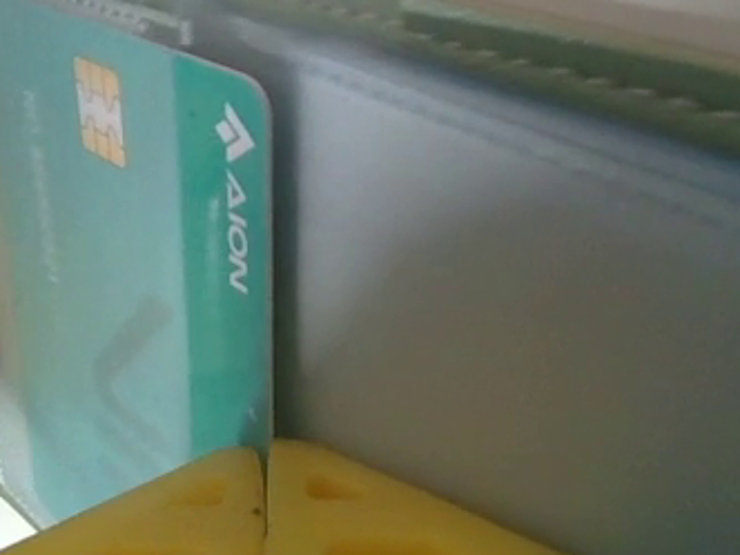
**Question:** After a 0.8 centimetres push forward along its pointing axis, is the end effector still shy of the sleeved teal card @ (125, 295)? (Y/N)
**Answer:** Y

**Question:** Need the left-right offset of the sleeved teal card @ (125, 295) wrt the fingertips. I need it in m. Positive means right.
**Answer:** -0.016

